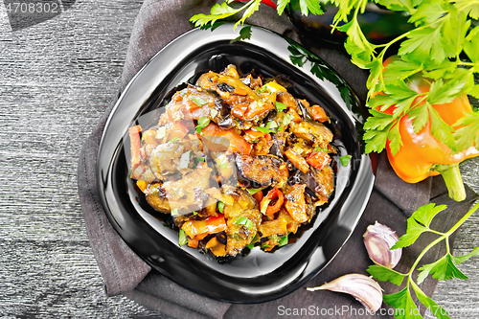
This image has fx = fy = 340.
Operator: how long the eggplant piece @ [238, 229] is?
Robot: 40 millimeters
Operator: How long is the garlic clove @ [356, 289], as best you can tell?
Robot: 57 millimeters
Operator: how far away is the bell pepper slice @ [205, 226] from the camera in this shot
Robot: 206 millimeters
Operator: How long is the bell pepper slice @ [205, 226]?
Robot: 27 millimeters
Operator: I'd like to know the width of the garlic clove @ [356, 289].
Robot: 18 millimeters
